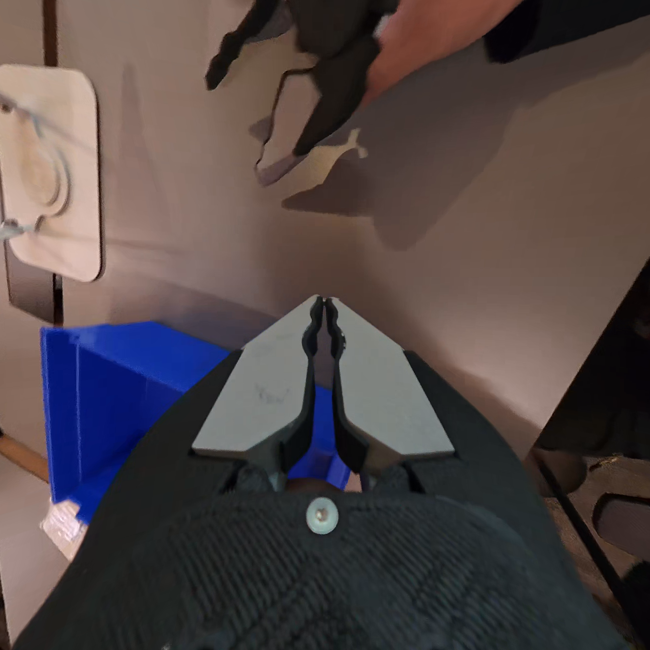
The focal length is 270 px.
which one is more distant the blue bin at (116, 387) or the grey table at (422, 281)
blue bin
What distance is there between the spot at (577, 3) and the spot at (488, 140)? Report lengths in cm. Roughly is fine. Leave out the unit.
7
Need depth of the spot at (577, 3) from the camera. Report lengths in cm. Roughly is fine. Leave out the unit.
15
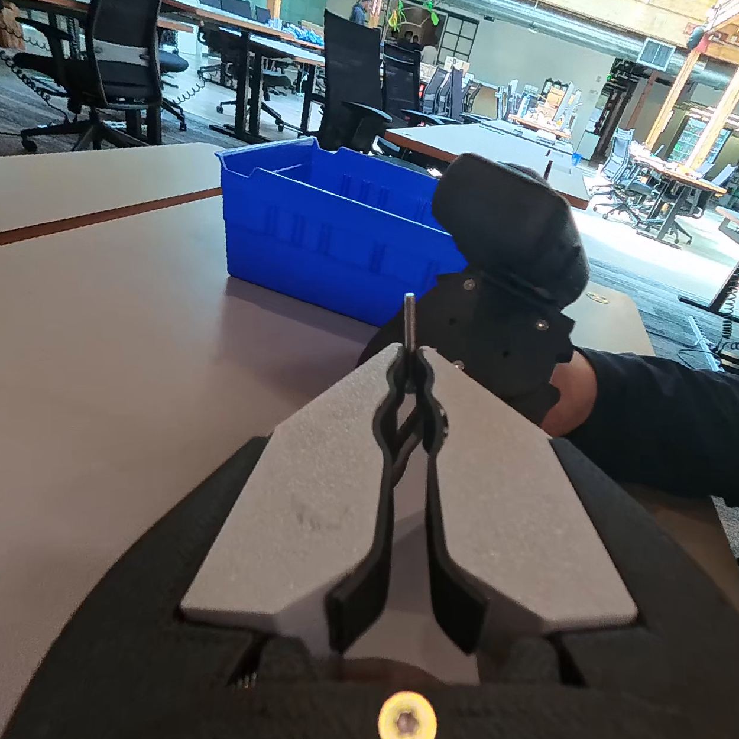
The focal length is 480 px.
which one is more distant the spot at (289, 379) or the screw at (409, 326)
spot at (289, 379)
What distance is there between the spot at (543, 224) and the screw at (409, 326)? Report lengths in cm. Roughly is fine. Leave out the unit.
5
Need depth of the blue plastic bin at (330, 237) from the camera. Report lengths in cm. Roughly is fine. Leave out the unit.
40
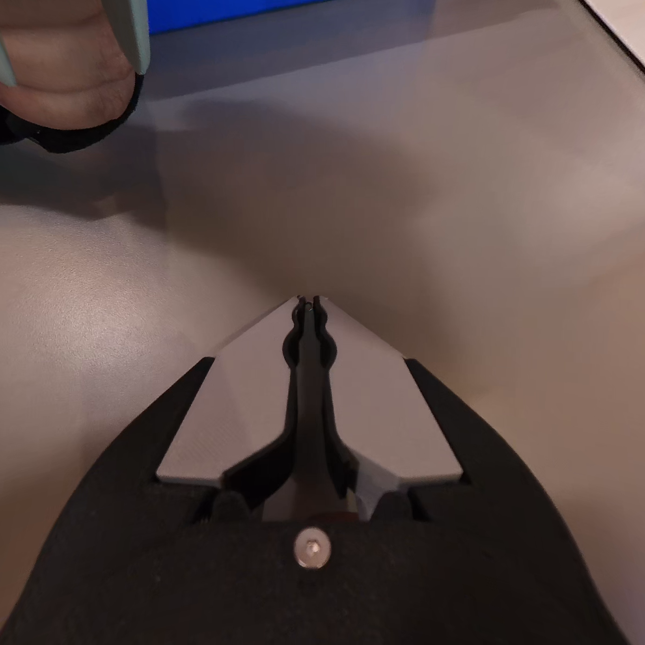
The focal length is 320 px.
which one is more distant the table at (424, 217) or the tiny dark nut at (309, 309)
table
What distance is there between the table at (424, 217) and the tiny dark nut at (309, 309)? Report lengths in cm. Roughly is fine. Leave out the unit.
10
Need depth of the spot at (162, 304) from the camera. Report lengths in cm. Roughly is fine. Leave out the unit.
16
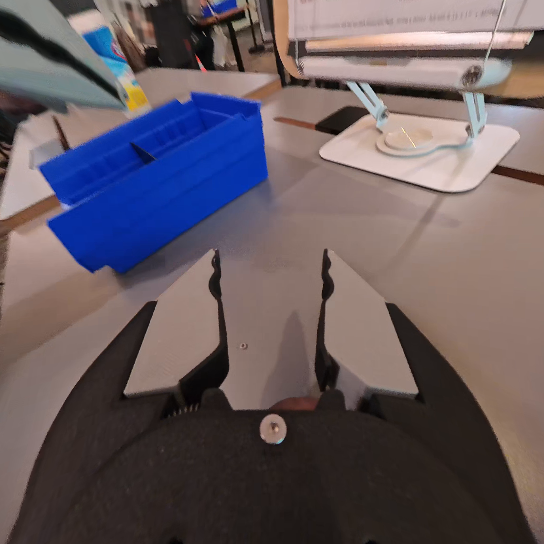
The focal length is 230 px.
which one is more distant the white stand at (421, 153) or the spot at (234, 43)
spot at (234, 43)
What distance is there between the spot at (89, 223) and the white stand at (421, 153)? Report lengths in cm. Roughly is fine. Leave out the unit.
42
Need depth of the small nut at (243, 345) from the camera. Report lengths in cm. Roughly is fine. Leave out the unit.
21
